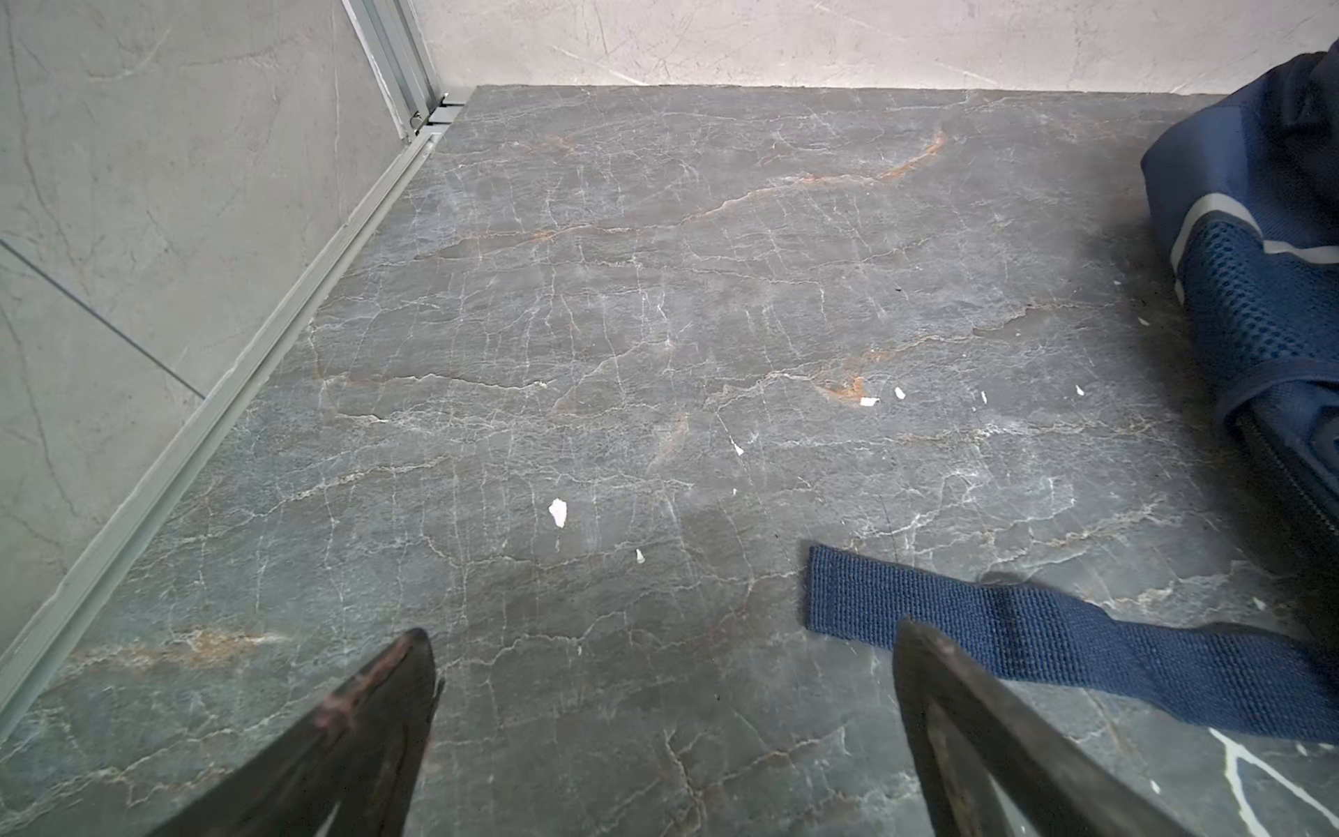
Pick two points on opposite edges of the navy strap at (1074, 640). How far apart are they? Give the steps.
True span ≈ 2.4 cm
Endpoints: (1066, 685), (1083, 601)
Span in pixels = √((1083 − 1066)² + (685 − 601)²) = 86 px
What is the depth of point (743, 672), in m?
0.141
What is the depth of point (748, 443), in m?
0.184
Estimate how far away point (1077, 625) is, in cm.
14.0
